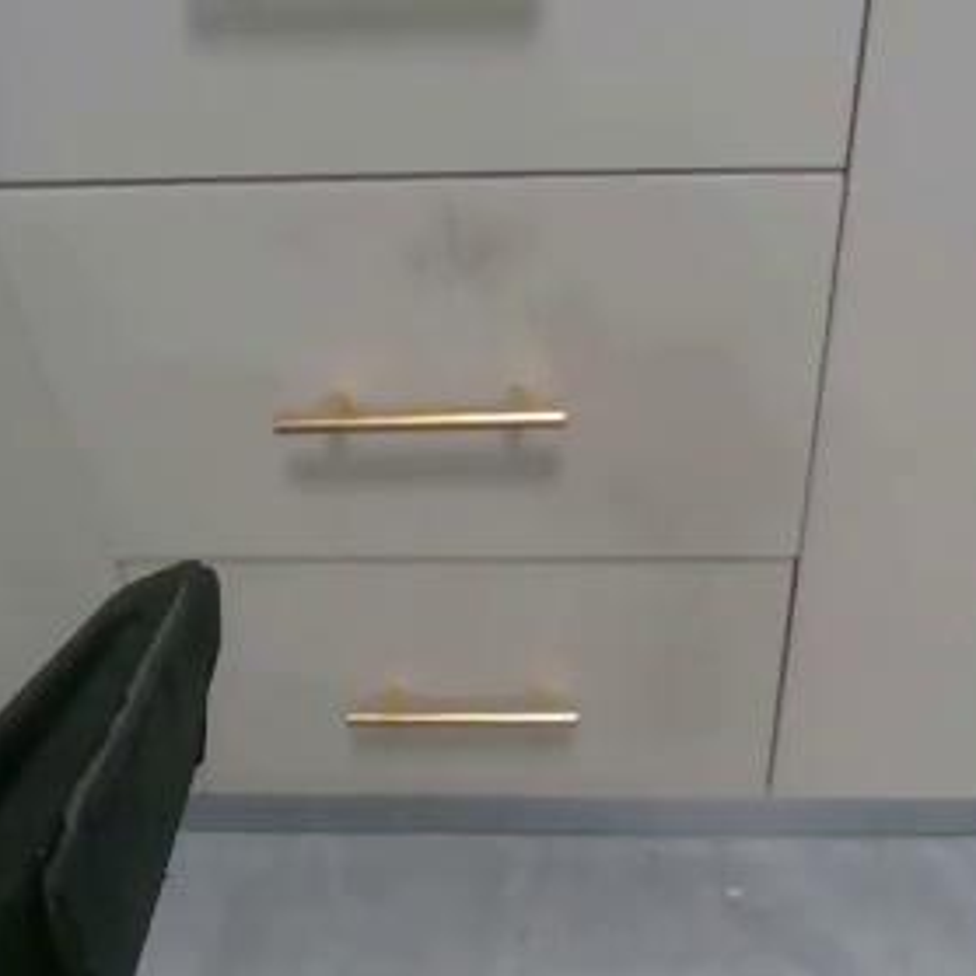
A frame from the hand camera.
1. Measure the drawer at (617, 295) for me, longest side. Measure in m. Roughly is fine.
0.40
